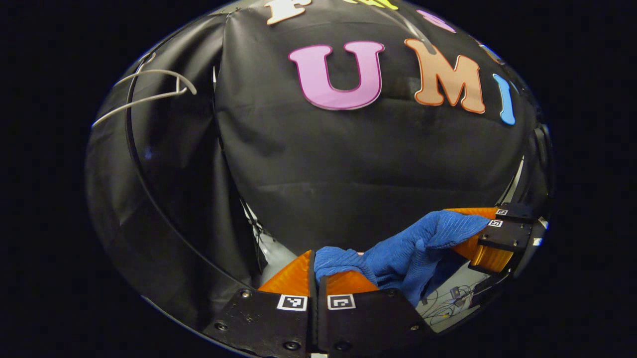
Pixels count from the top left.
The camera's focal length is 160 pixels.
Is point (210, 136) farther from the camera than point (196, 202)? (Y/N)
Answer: Y
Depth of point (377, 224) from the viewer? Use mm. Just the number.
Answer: 555
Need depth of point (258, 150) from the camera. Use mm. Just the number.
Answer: 538
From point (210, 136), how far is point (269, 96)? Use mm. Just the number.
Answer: 276
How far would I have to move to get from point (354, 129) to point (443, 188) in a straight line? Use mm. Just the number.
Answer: 395
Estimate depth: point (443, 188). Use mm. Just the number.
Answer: 435
